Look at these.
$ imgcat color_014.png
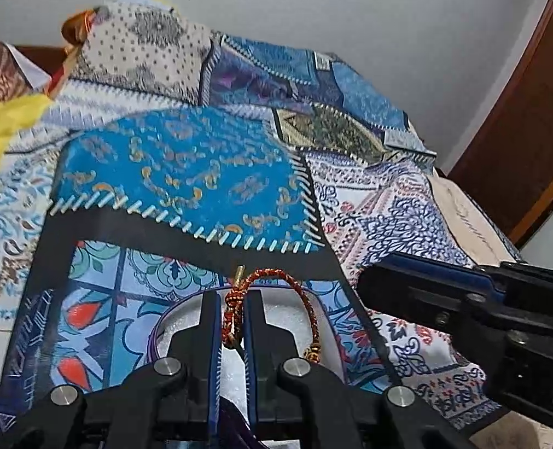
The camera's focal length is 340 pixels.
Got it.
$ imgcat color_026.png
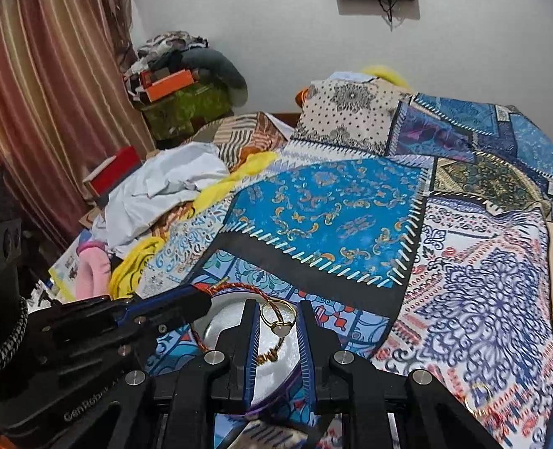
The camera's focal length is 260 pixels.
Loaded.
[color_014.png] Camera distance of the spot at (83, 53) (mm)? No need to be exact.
439 millimetres

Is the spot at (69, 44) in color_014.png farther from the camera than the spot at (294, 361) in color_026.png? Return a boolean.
true

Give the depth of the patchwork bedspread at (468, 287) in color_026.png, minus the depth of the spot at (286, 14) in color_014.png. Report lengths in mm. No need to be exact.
-1141 millimetres

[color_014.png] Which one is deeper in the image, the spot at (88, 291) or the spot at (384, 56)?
the spot at (384, 56)

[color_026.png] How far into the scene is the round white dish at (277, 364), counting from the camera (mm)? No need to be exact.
157 millimetres

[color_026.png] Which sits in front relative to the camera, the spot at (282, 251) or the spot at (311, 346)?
the spot at (311, 346)

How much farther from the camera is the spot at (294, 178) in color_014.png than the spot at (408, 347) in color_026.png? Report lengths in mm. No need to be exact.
184 millimetres

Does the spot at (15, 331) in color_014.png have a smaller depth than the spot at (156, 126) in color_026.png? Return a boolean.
true

